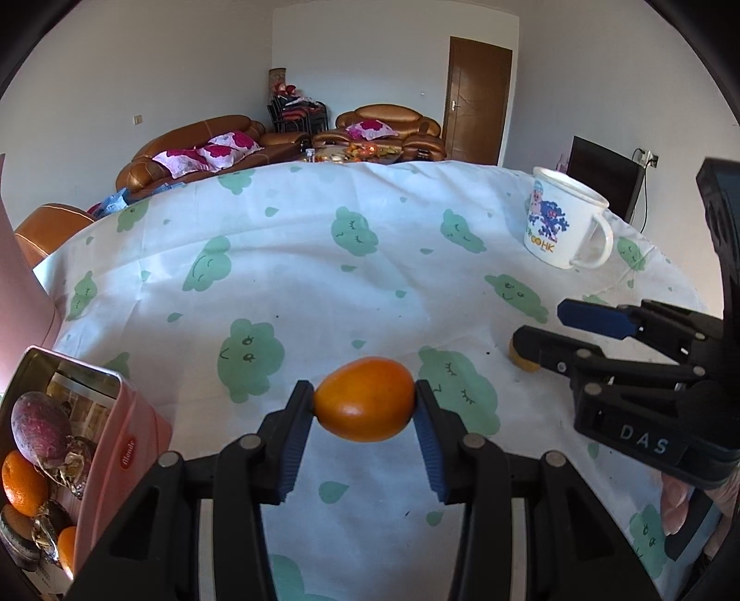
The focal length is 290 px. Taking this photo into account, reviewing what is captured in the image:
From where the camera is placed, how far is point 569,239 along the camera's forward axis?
235mm

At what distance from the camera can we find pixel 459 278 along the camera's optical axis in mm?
233

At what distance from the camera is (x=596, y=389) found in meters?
0.071

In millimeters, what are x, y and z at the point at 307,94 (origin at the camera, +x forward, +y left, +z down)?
(3145, 794, -3247)

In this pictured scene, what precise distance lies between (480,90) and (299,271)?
4313 mm

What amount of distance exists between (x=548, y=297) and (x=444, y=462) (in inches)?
8.75

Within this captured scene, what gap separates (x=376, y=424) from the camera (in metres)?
0.095

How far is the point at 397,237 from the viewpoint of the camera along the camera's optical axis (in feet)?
0.915

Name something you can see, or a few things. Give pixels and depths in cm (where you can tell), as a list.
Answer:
- cloud-print tablecloth [287, 258]: 23.8 cm
- orange kumquat-like fruit [366, 400]: 9.6 cm
- pink tin [118, 444]

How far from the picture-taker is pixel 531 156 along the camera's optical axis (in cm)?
250.5

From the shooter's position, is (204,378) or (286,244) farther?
(286,244)

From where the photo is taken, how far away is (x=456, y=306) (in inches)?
8.08

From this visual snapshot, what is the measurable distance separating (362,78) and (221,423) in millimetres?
4347

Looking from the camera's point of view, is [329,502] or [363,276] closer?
[329,502]

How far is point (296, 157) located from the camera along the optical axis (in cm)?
266.0

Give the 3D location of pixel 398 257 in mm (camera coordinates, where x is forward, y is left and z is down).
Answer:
(252, -33, -53)

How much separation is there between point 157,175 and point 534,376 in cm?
248.7

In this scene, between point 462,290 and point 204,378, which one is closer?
point 204,378
